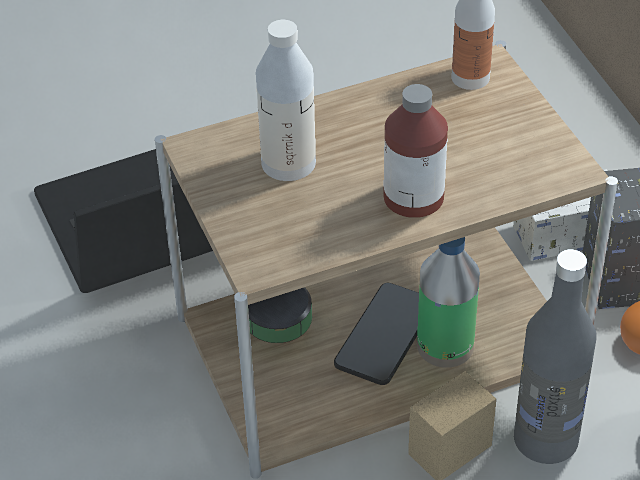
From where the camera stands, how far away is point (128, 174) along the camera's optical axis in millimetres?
2074

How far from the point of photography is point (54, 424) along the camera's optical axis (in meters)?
1.786

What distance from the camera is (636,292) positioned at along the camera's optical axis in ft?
6.177

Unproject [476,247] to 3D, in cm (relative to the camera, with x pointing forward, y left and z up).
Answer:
(195.7, -20.4, -1.0)

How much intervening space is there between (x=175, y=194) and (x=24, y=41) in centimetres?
62.2

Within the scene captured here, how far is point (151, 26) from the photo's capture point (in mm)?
2328

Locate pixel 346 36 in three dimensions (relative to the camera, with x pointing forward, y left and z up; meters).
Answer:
(2.301, -0.041, 0.312)

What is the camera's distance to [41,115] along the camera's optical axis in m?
2.184

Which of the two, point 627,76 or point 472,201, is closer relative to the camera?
point 472,201

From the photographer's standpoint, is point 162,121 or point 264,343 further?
point 162,121

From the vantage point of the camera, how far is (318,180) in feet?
5.355

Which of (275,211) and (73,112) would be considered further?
(73,112)

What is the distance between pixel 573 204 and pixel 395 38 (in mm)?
500

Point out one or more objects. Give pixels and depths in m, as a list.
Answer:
- bottle (448, 305): 1.736 m
- phone (381, 335): 1.843 m

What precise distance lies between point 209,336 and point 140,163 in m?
0.343

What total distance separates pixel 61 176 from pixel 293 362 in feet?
1.589

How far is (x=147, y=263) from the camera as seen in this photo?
1934mm

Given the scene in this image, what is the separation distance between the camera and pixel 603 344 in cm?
185.7
